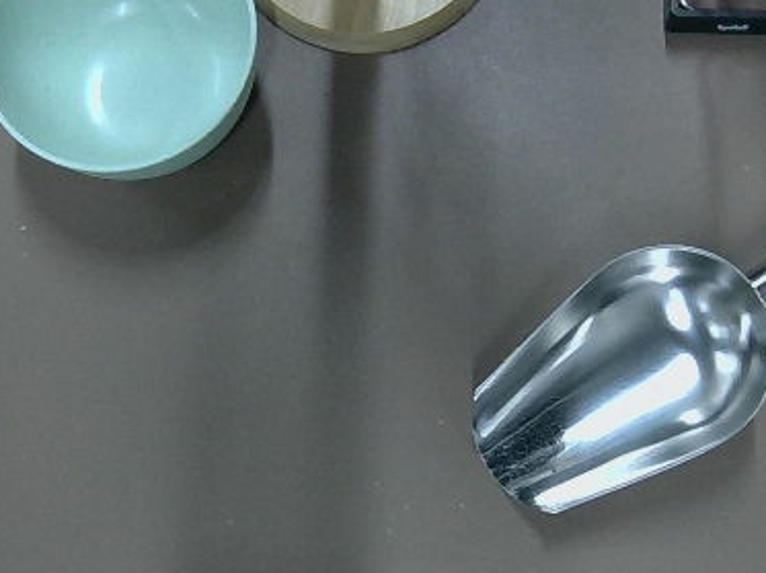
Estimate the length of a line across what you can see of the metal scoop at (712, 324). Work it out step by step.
Real size ≈ 8.6 cm
Edge pixels: (675, 246), (754, 414)
Size in pixels = √((754 − 675)² + (414 − 246)²) = 186 px
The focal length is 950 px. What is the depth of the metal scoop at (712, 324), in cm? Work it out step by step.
Depth = focal length × real size ÷ size in pixels = 950 × 8.6 ÷ 186 = 43.9 cm
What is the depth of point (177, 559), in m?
0.467
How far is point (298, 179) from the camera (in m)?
0.494
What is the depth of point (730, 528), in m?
0.460
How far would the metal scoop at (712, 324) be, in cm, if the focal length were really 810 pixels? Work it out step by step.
Depth = focal length × real size ÷ size in pixels = 810 × 8.6 ÷ 186 = 37.5 cm
